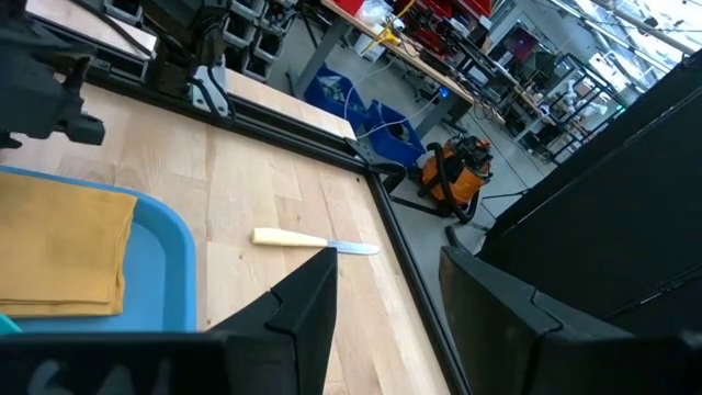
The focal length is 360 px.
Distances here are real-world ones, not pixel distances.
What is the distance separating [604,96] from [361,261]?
207.47 inches

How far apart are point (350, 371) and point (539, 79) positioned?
5.29 meters

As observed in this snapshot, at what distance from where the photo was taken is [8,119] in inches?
7.80

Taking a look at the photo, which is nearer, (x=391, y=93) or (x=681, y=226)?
(x=681, y=226)

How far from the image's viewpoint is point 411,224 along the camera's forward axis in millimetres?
2425

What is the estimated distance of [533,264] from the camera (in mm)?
2348

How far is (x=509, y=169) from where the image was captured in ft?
13.70

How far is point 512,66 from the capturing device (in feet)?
15.67

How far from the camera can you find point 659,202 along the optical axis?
189.8 cm

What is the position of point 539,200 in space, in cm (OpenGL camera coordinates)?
(141.3, -1.1, -266.2)

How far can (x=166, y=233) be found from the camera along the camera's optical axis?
0.35m

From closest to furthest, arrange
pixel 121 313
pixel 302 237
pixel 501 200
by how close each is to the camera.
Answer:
1. pixel 121 313
2. pixel 302 237
3. pixel 501 200

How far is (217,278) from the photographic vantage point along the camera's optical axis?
359 mm

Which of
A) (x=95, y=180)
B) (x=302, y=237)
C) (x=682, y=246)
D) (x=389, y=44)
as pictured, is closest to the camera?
(x=95, y=180)

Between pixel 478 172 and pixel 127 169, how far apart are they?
255.9 cm

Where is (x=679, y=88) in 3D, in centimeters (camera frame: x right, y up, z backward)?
(198.0, 66.9, -211.5)

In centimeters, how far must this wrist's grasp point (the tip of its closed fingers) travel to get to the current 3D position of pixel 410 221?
238.7

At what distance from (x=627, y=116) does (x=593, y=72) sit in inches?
105.91

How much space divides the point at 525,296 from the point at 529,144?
531.7cm

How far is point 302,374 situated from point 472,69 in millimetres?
4168

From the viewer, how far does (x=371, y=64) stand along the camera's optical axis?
164.16 inches

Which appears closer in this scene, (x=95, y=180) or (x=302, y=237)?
(x=95, y=180)

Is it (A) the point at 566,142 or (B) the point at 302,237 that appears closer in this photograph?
(B) the point at 302,237

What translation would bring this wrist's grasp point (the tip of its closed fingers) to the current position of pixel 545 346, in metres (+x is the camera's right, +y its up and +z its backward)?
(0.020, -0.005, 0.053)

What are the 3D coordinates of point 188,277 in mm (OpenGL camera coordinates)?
(-149, -71, -317)

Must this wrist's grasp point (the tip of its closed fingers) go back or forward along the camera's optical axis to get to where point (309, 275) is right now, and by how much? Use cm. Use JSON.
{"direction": "back", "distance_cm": 2.8}

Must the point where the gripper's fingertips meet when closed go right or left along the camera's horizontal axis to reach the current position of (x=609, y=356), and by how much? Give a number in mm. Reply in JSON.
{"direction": "right", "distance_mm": 22}
